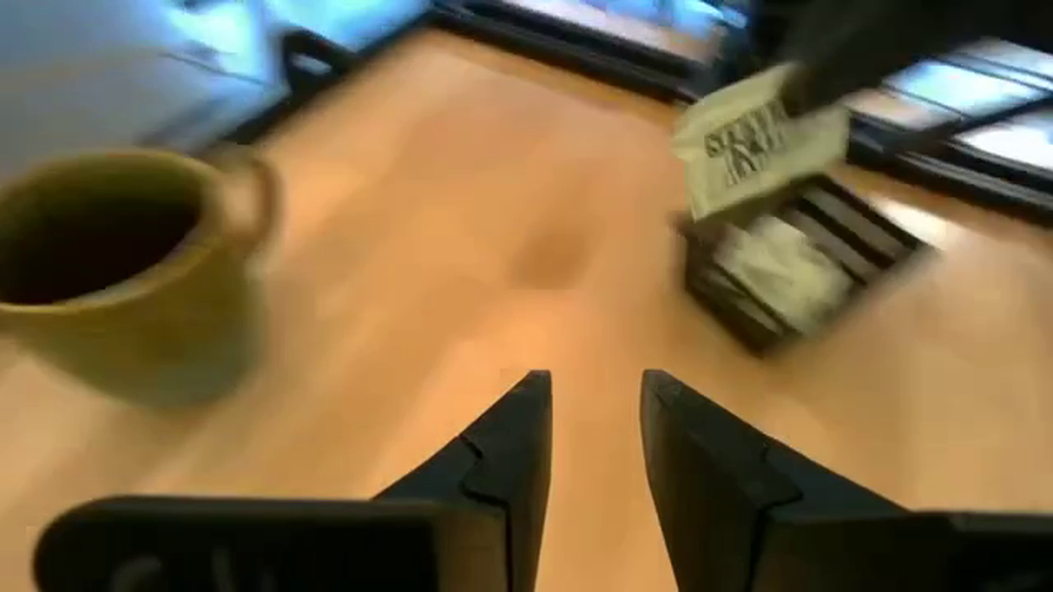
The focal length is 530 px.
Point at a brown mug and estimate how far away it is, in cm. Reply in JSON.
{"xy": [129, 303], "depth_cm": 20.7}
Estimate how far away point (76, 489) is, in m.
0.263
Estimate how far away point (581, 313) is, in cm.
37.0
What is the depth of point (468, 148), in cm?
48.2
